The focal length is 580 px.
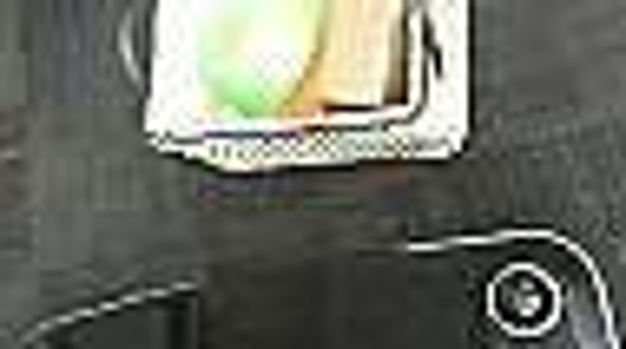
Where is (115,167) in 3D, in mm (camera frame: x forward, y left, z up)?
(1023, 350, 11)

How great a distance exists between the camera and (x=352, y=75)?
26.05 inches

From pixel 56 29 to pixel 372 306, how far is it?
0.952 m

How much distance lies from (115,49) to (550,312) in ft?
2.965

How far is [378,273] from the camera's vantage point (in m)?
0.491

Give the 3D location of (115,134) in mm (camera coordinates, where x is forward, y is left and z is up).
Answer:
(1035, 353, 70)

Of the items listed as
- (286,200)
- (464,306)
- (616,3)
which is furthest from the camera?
(286,200)

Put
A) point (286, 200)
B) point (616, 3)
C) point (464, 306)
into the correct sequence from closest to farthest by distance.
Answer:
point (464, 306), point (616, 3), point (286, 200)

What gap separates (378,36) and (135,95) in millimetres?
539

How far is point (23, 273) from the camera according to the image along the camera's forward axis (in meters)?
1.087

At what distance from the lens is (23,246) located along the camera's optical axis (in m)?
1.098

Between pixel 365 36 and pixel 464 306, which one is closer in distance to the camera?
pixel 464 306

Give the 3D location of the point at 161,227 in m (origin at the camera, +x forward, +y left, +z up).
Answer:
(0.956, 0.252, -0.089)

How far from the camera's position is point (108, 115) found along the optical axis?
1.050 metres

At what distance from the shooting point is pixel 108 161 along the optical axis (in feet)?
3.386

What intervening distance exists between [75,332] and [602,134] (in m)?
0.649

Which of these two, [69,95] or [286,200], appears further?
[69,95]

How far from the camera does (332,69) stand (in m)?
0.678

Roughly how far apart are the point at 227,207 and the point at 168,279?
0.159 metres

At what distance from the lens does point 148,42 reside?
1.035m

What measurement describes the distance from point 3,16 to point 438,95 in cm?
101.2

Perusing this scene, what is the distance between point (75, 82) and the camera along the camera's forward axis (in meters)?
1.101
